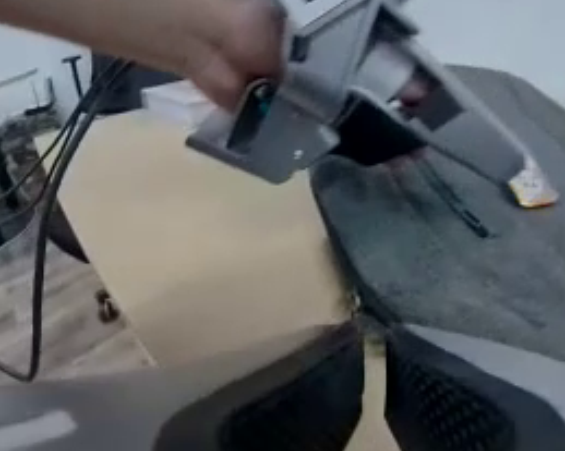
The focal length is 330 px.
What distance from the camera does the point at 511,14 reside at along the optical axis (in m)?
0.602

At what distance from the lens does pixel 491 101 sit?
0.308 metres

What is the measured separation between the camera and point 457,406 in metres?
0.068

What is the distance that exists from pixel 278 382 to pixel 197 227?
0.207 m

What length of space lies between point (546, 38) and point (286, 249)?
87.2 cm

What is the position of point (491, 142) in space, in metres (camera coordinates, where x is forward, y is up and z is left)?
(0.135, 0.039, -0.101)

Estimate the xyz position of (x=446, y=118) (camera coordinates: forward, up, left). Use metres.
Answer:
(0.128, 0.047, -0.071)

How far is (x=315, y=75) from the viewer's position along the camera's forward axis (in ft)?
0.399

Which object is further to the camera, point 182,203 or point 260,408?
point 182,203

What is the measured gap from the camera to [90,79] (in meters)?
2.055

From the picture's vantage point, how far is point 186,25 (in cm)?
13.4

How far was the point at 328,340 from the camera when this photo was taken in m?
0.100

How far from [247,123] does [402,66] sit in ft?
0.268

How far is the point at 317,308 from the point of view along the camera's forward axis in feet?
0.622

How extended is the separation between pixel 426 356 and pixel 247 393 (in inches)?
1.88

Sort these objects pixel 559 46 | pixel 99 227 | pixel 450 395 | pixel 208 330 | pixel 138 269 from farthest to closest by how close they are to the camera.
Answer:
pixel 559 46
pixel 99 227
pixel 138 269
pixel 208 330
pixel 450 395

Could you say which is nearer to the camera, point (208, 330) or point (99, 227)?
point (208, 330)

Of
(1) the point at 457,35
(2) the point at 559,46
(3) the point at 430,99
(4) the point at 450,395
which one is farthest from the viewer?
(1) the point at 457,35

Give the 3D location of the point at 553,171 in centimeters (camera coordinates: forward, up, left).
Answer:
(23.1, 4.3, -24.4)

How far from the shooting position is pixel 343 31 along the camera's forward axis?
0.112 meters

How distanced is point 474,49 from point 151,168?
0.877m

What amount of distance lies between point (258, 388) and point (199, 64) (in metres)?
0.140

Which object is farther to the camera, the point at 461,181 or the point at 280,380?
the point at 461,181
